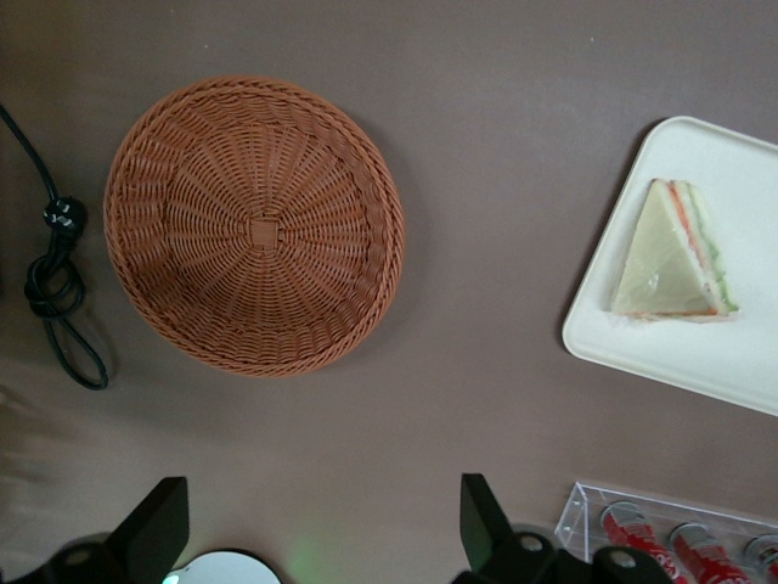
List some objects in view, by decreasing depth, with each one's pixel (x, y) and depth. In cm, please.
1. red soda can: [625, 524]; 58.0 cm
2. red soda can: [709, 562]; 54.3 cm
3. white rectangular tray: [736, 361]; 53.7 cm
4. black cord: [54, 287]; 53.5 cm
5. brown wicker basket: [253, 224]; 49.5 cm
6. wrapped triangle sandwich: [674, 269]; 43.0 cm

